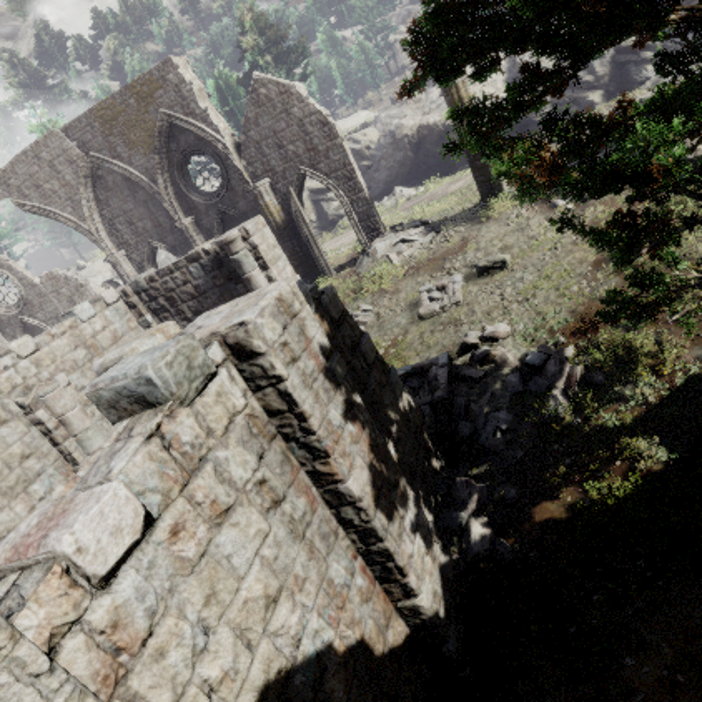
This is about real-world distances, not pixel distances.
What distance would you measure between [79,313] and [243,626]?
13.8 m

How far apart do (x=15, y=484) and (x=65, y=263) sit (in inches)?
2870

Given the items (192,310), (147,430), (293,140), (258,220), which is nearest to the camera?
(147,430)

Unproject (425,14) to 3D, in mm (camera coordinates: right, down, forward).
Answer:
(951, -4112, 6686)

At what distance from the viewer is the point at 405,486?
7.11 metres

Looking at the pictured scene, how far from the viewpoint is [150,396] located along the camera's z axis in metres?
4.46

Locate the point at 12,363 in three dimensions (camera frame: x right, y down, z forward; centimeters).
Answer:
(-805, 35, 1384)

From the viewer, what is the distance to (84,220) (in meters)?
24.7

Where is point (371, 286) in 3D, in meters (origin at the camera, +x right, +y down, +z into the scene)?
(0.83, -2.19, 18.73)

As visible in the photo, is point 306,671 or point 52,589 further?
point 306,671

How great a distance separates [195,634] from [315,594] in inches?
63.8

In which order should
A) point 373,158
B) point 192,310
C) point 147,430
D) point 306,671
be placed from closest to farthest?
point 147,430
point 306,671
point 192,310
point 373,158

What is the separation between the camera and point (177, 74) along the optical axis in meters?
20.7

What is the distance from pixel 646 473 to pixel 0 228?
238 feet

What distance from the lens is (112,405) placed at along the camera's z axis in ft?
15.1

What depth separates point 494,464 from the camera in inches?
388

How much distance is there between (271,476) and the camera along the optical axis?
5.25m

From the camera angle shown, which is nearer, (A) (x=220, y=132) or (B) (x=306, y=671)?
(B) (x=306, y=671)

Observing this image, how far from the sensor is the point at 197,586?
4012 millimetres

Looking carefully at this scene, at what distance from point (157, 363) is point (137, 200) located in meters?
21.9

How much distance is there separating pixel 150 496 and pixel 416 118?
105 feet

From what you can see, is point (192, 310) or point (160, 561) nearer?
point (160, 561)

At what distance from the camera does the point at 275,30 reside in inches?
1539
